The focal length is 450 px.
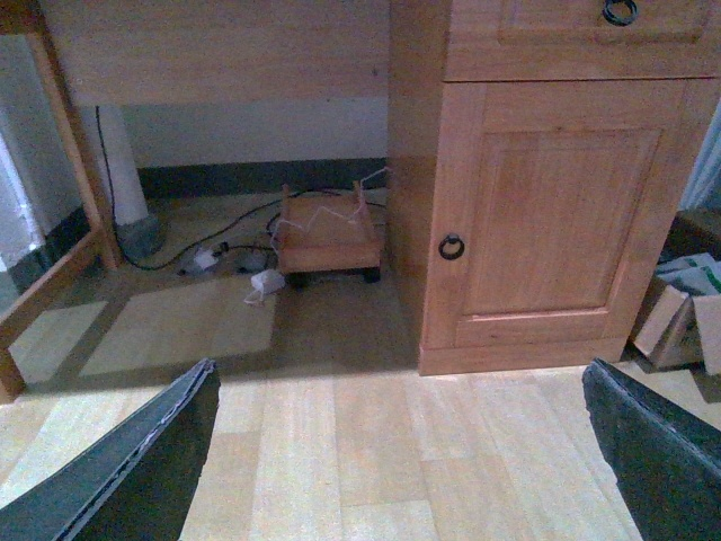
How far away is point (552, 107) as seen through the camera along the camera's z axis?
0.631m

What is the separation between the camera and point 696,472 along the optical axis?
0.232ft

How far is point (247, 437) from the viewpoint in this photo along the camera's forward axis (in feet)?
2.464

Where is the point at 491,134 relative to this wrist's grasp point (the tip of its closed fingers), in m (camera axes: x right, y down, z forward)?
(0.181, -0.226, 0.544)

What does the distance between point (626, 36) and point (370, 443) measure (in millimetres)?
700

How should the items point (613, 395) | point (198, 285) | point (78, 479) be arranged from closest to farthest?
point (78, 479)
point (613, 395)
point (198, 285)

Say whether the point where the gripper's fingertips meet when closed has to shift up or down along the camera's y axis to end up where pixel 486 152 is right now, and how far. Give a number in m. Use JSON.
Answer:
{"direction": "up", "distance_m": 0.204}

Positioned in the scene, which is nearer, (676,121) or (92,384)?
(676,121)

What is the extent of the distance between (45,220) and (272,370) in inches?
27.00

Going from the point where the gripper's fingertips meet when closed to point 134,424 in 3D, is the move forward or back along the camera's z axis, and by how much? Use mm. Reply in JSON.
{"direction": "back", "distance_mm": 24}

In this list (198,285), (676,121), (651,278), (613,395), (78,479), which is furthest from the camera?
(198,285)

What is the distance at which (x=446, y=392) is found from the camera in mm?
827

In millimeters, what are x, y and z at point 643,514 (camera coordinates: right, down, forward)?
(53, 44, 83)

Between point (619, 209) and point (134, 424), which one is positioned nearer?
point (134, 424)

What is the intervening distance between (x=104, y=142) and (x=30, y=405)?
0.700 meters

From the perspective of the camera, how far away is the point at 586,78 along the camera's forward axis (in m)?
0.622

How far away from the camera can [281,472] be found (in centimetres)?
69.2

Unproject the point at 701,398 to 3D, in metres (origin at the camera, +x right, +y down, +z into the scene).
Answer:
(0.616, 0.222, 0.804)

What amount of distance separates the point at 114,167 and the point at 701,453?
142.7 cm

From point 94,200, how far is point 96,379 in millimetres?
495

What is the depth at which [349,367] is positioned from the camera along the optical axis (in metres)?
0.890

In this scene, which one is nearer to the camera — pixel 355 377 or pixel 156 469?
pixel 156 469

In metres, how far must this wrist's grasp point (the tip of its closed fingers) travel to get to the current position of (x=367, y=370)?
0.799

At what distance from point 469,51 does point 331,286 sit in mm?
672

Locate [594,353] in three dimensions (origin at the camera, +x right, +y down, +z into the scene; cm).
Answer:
(46.3, 15.3, 88.4)

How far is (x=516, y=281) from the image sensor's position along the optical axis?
2.570 ft

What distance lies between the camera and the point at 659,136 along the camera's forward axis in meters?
0.669
